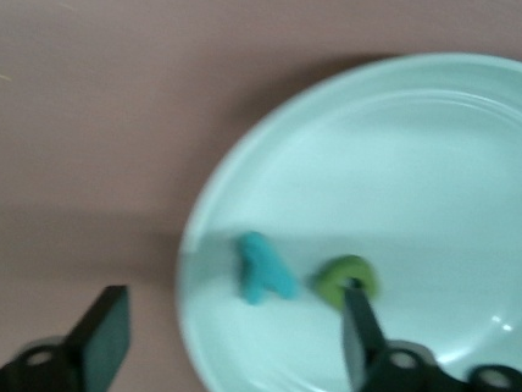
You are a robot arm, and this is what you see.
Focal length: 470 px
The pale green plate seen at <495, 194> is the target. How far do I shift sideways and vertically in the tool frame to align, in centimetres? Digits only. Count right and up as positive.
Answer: (10.7, 3.0)
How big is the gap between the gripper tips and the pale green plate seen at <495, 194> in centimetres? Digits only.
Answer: 11.8
